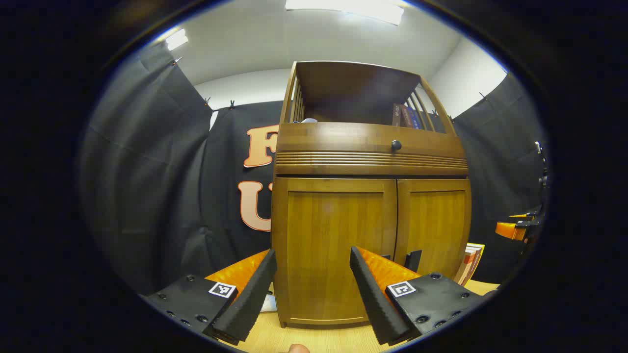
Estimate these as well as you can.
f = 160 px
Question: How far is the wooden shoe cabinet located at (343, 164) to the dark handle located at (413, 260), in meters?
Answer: 0.287 m

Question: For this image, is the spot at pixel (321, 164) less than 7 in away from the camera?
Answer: No

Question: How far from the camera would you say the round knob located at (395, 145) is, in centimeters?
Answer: 32.4 cm

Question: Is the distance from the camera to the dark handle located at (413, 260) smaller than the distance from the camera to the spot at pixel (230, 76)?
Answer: Yes

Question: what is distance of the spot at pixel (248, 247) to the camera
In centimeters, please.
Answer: 80.2 cm

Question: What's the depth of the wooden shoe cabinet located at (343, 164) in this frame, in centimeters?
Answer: 33.9 cm

